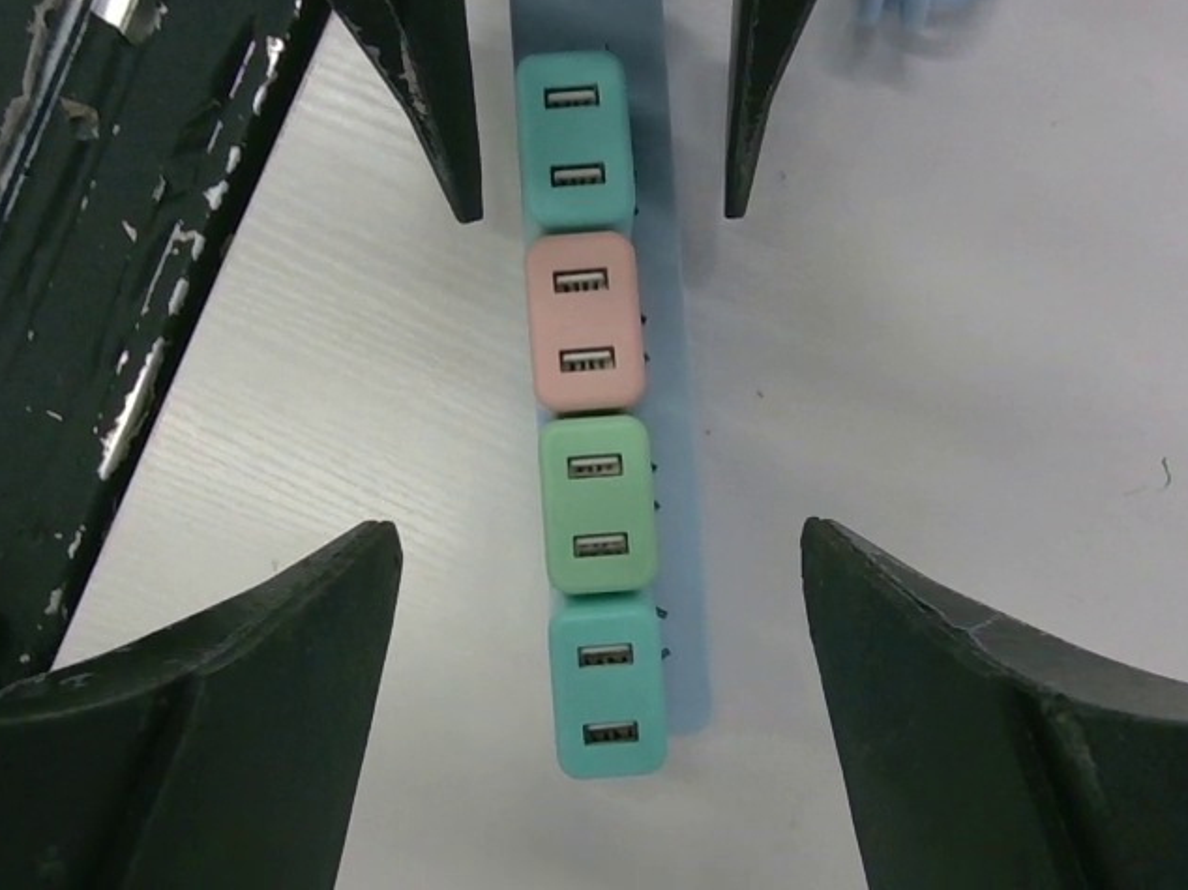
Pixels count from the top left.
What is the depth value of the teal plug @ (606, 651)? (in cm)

18.5 cm

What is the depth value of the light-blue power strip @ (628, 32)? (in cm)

22.8 cm

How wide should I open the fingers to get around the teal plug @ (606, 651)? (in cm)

2.5 cm

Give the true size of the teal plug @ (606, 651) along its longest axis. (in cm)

4.1 cm

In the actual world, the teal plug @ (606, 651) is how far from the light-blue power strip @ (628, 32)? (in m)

0.169 m

